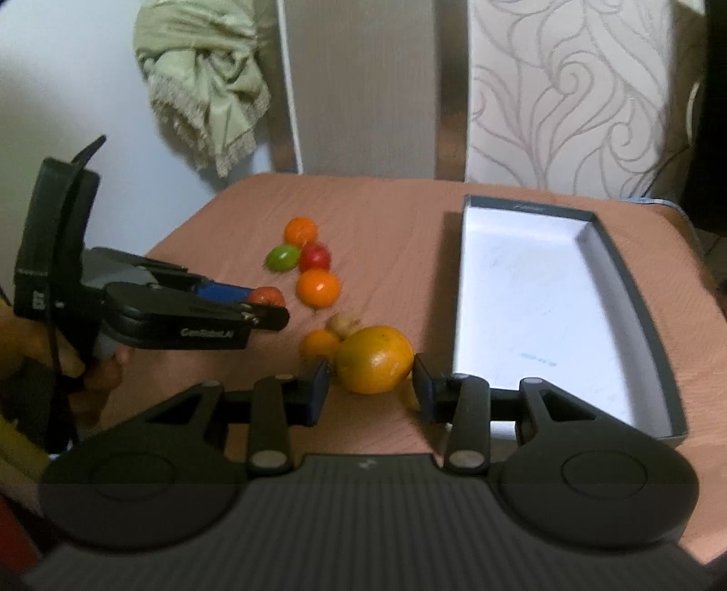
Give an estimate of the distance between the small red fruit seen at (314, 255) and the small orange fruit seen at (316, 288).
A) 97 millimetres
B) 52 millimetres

B

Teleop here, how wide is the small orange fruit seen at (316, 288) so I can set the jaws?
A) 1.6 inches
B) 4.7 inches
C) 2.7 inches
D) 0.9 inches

A

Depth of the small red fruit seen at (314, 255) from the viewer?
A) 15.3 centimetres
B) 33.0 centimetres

B

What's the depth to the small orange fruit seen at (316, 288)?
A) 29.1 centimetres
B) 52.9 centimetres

A

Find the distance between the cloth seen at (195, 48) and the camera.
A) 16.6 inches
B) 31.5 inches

A

